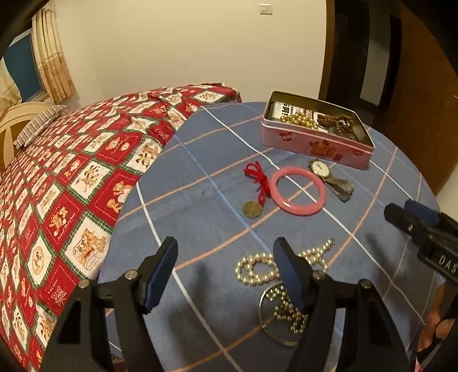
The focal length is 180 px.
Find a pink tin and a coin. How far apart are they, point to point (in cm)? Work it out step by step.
Pink tin: at (290, 137), depth ≈ 24.4 cm
Coin: at (252, 209), depth ≈ 19.9 cm
Gap across the image ≈ 12.5 cm
Depth gap = 24.4 - 19.9 = 4.5 cm
Total distance = sqrt(gap across the image^2 + depth gap^2) = sqrt(12.5^2 + 4.5^2) = 13.3 cm
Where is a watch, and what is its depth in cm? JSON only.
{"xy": [342, 187], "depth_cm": 18.9}
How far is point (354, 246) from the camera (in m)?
0.155
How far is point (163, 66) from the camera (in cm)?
120.9
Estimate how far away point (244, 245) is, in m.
0.173
